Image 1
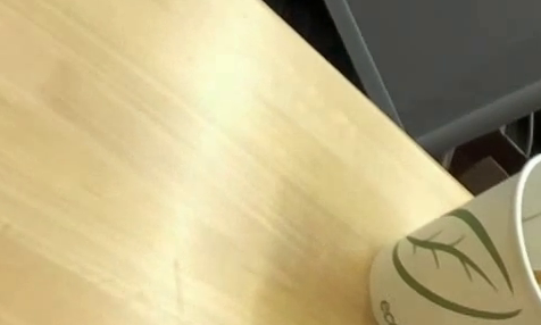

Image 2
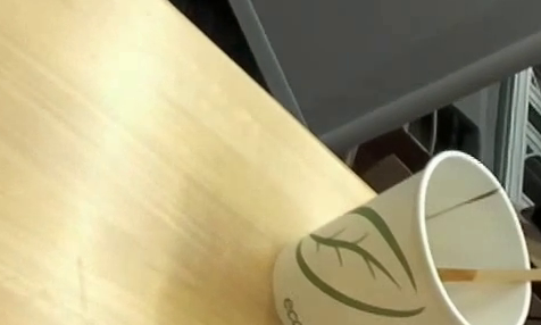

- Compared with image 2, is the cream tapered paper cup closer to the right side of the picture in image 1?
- Yes
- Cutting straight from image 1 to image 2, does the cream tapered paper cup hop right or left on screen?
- Left
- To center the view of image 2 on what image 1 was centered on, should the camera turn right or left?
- Left
